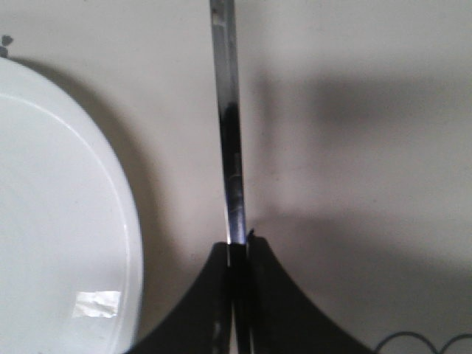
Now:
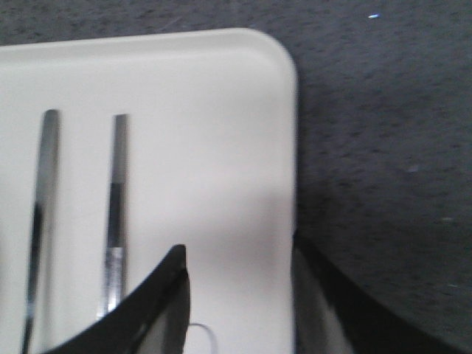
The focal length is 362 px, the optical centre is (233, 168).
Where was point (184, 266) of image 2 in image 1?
on the gripper
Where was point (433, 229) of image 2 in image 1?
out of view
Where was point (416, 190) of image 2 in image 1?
out of view
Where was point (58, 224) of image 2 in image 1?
[250, 178]
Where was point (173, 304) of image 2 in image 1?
on the gripper
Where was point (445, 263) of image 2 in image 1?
out of view
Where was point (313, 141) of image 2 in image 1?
out of view
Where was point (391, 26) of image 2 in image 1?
out of view
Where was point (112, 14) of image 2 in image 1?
out of view
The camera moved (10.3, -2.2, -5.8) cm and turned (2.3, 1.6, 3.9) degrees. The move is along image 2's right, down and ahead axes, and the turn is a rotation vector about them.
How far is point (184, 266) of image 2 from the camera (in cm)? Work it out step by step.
In image 1: it moves with the camera, so can't triangulate
Depth by eye ≈ 10.1 cm
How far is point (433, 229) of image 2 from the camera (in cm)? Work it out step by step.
In image 1: out of view, so can't triangulate
Depth by eye ≈ 19.1 cm
